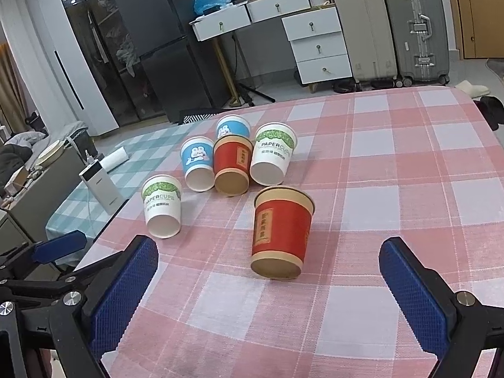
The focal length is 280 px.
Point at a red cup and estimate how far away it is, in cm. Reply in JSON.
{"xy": [282, 234], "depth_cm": 26.8}
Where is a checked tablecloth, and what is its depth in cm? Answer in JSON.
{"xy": [413, 169], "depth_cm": 35.6}
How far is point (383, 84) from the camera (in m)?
1.624
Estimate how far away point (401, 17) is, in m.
1.319
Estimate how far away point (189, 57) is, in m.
1.888
